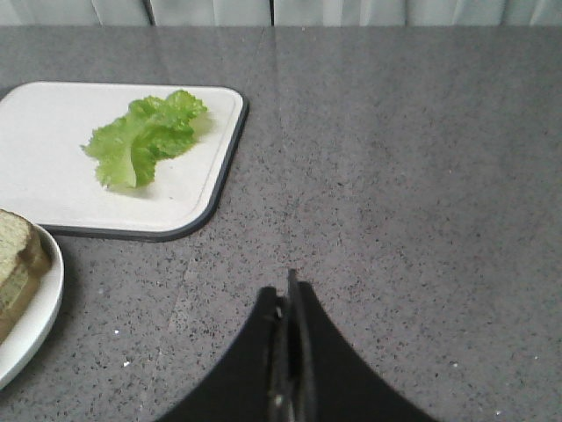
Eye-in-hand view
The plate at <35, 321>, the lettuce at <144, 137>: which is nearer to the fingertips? The plate.
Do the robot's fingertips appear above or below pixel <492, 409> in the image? Above.
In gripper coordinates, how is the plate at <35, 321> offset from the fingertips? 18.2 cm left, then 12.4 cm down, then 17.0 cm forward.
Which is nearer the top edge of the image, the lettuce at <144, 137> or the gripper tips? The lettuce at <144, 137>.
